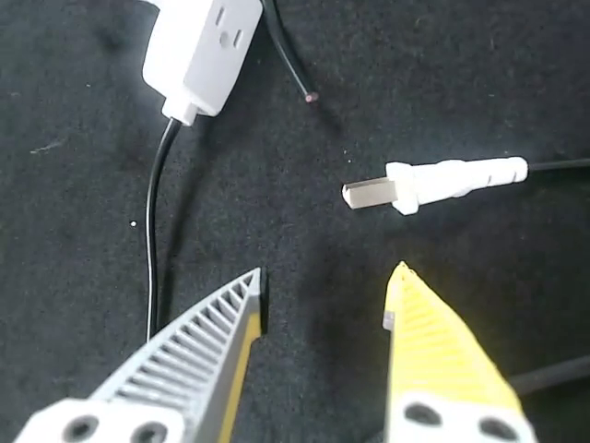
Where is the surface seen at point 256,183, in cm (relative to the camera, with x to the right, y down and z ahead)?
(-1.0, -1.2, 15.7)

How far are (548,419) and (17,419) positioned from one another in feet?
0.63

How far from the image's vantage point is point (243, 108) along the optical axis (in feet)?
0.54

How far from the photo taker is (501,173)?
128 mm

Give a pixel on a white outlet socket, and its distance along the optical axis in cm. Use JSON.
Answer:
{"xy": [198, 51], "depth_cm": 14.4}

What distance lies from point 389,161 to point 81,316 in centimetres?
13.4

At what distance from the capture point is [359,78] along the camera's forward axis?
0.15m

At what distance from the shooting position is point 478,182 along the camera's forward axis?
0.424 ft

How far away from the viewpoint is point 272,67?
163mm

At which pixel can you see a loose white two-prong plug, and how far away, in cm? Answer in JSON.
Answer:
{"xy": [433, 180], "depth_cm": 12.9}

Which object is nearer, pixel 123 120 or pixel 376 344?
pixel 376 344

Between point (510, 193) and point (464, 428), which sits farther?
point (510, 193)

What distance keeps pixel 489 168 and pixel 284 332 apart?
8.5 cm

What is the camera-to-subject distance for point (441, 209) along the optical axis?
0.14 metres

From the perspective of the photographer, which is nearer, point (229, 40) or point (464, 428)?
point (464, 428)

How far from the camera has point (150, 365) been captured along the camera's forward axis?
0.291 ft

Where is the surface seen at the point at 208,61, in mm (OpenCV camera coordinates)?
(-27, -54, 148)

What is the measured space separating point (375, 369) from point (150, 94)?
0.14 meters

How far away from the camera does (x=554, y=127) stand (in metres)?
0.13
